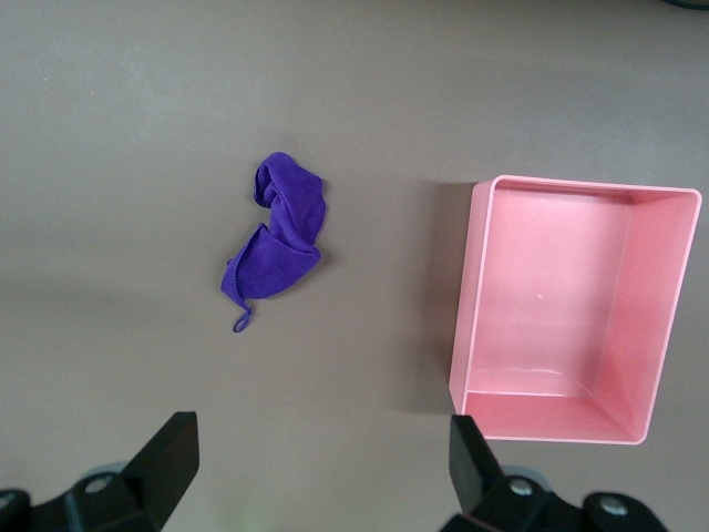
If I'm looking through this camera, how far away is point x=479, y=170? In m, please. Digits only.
0.56

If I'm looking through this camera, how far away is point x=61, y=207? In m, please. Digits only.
0.56

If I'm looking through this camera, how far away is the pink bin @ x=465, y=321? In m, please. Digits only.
0.55

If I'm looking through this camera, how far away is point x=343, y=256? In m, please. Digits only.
0.58

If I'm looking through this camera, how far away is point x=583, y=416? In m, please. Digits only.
0.59

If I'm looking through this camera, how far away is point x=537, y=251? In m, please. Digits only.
0.58

